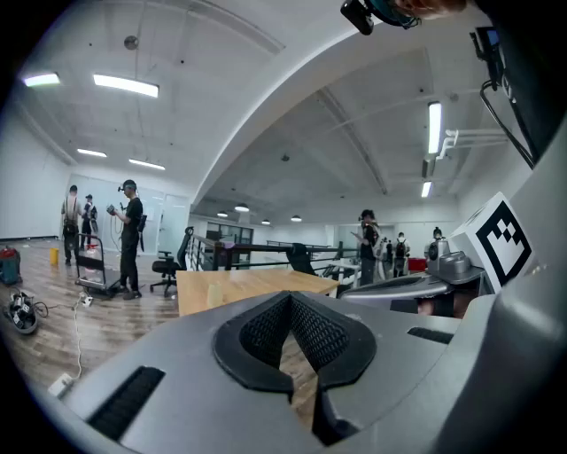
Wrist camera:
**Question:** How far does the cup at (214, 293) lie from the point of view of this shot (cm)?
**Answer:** 56.9 cm from the camera.

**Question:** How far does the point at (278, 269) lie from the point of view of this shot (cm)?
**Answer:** 156.1 cm from the camera.

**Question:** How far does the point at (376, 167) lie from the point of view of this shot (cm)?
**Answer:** 323.9 cm from the camera.

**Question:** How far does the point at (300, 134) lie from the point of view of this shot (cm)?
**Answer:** 258.0 cm from the camera.

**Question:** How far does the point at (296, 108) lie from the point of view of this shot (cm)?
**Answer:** 195.3 cm from the camera.

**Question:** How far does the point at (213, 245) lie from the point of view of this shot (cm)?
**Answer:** 128.5 cm from the camera.

